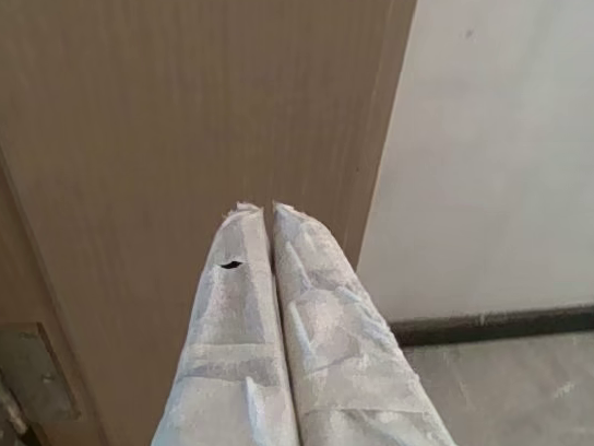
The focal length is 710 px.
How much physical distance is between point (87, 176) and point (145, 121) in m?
0.046

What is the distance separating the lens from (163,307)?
44.3cm

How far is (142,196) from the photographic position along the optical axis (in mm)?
362

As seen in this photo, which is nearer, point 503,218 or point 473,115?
point 473,115

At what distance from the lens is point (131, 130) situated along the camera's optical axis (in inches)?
12.88

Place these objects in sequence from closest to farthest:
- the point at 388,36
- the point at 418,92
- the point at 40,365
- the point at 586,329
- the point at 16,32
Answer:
the point at 16,32 < the point at 388,36 < the point at 40,365 < the point at 418,92 < the point at 586,329

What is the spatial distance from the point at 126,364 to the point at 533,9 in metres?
0.374

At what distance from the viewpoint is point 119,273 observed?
1.339 ft

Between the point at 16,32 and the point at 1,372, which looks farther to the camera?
the point at 1,372

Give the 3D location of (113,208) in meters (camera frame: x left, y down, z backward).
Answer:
(0.096, -0.008, -0.364)

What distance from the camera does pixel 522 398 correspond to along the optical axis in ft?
2.731

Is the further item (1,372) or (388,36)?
(1,372)

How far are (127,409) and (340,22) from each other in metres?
0.368

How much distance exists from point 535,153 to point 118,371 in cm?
39.4

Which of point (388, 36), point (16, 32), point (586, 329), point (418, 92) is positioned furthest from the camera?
point (586, 329)

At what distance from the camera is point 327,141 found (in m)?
0.353

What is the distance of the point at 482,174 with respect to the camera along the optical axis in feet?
2.129

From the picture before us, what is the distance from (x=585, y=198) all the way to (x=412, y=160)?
0.627ft

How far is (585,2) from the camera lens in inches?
20.55

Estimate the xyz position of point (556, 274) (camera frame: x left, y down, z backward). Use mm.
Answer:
(-276, 58, -804)

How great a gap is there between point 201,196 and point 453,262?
0.441 metres

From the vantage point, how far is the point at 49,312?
44.8 centimetres

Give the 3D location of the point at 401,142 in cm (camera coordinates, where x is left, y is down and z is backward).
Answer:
(-8.3, -6.4, -60.0)
